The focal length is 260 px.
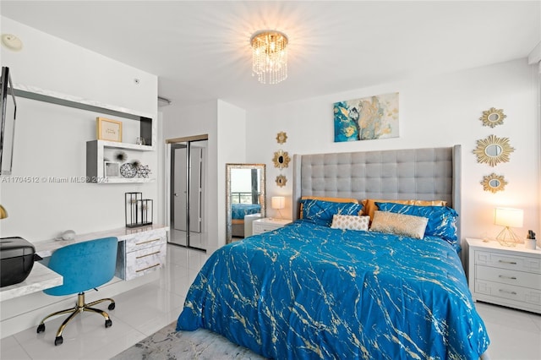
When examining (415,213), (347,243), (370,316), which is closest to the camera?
(370,316)

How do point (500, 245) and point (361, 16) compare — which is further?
point (500, 245)

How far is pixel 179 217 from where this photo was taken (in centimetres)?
576

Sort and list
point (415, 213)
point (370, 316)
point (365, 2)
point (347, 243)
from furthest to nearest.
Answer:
point (415, 213) > point (347, 243) > point (365, 2) > point (370, 316)

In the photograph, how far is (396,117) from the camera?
3.65 meters

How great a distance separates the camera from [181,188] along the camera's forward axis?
18.2 feet

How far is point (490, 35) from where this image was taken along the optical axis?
2.48 m

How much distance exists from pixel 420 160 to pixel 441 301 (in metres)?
2.38

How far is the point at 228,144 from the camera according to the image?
4.68m

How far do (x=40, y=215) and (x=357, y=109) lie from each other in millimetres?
3982

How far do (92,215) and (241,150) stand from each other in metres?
2.72

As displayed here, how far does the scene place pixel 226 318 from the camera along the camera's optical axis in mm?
2131

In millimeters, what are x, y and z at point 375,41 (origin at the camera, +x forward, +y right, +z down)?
(2588, 1038, -1363)

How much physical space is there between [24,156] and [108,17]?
1.42 metres

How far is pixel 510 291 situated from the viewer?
265 cm

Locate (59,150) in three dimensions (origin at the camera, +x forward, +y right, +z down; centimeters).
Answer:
(255, -205, -29)

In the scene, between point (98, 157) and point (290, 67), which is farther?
point (290, 67)

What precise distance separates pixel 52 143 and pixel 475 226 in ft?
15.3

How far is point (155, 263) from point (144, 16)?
2433 mm

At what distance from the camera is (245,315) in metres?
2.03

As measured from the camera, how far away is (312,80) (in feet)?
11.7

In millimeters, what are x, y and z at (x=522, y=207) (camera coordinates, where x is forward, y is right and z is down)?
(2932, 2819, 307)

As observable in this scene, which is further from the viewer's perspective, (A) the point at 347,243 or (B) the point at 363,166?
(B) the point at 363,166
